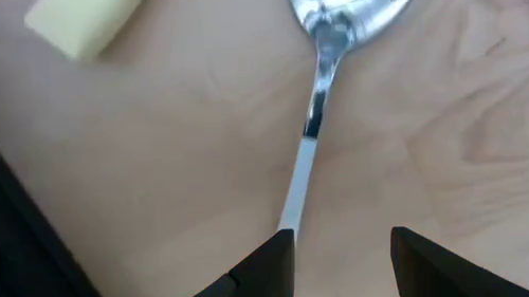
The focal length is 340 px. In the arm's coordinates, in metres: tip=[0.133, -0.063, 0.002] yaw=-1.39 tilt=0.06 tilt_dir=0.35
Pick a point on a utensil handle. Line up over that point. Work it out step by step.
Utensil handle: pixel (292, 211)
Going straight down, the gripper lands at: (338, 223)
Gap right in the picture ≈ -0.015 m
Gap up in the picture ≈ 0.005 m
Picture right, in the arm's axes = (cos(yaw), sin(yaw)) = (cos(-1.39), sin(-1.39)) = (0.180, -0.984)
Picture up, in the arm's axes = (-sin(yaw), cos(yaw)) = (0.984, 0.180)
Move = gap right * picture right + gap up * picture up = -0.015 * (0.180, -0.984) + 0.005 * (0.984, 0.180) = (0.002, 0.016) m
New position = tip + move = (0.133, -0.063) + (0.002, 0.016) = (0.135, -0.047) m
Distance to move = sqrt(0.002^2 + 0.016^2) = 0.016 m
Lined up already (within 0.02 m)? 0.016 < 0.02, so yes
